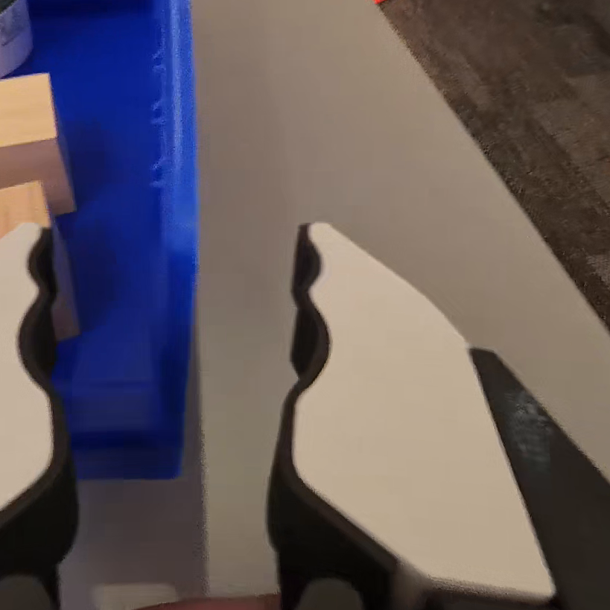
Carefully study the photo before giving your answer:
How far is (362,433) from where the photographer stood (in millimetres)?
81

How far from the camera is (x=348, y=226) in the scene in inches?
9.50

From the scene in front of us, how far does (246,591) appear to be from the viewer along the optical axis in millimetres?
164

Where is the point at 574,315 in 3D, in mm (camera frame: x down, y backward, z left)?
(2, -229, -87)

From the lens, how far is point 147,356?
0.195m

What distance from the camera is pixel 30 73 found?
0.270 meters

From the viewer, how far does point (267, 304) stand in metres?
0.216

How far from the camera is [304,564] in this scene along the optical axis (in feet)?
0.256

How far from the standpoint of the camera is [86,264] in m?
0.212

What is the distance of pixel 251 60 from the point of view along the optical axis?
295 mm
